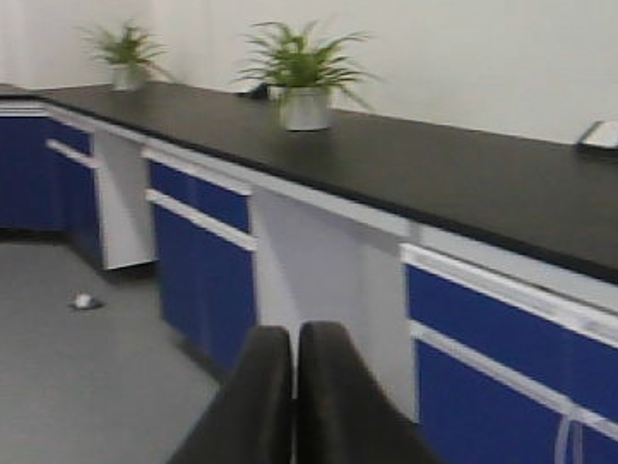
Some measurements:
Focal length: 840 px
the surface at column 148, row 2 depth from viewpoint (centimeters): 440.1
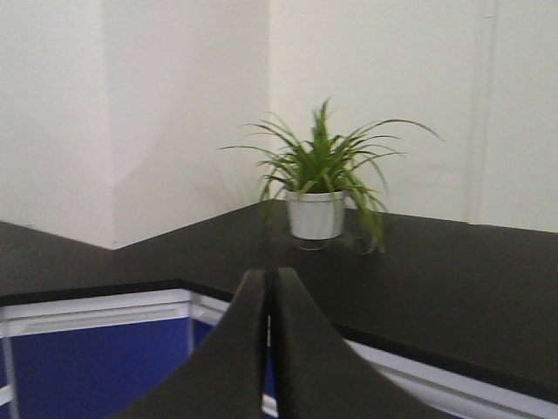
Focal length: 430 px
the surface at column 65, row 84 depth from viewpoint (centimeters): 109.5
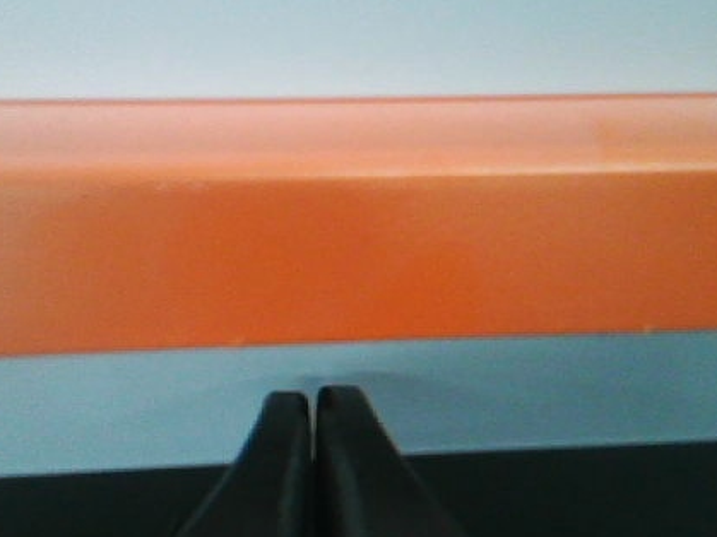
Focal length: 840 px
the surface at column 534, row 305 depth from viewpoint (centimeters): 10.7
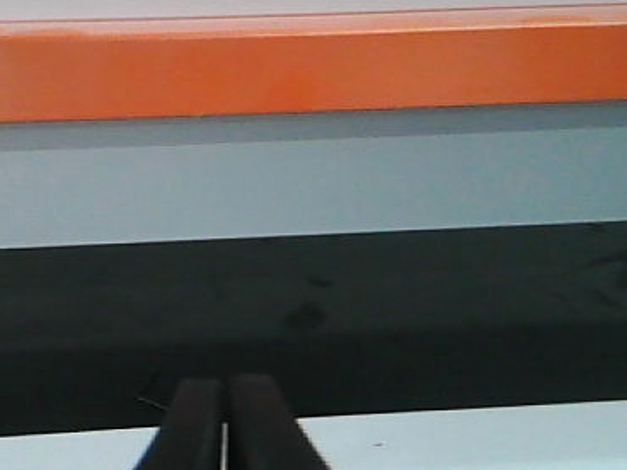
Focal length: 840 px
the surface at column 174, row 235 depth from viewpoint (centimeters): 23.4
